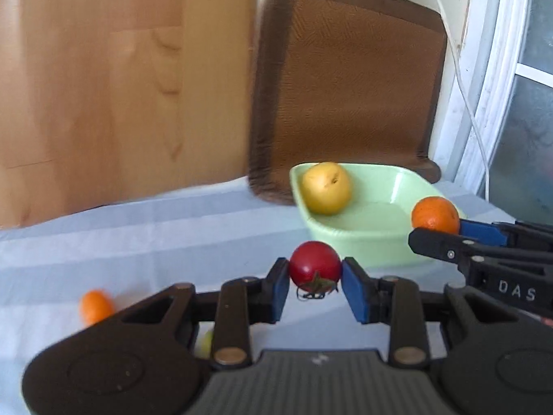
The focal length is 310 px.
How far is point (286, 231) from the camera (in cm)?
34.3
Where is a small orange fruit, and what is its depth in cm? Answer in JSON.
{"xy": [95, 306], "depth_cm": 17.3}
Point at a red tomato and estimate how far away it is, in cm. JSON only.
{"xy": [314, 267], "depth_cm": 14.2}
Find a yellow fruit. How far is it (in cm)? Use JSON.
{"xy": [327, 187], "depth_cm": 34.9}
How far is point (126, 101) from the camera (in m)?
0.302
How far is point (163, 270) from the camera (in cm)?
25.5
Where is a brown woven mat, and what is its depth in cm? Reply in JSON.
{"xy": [352, 85], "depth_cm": 44.0}
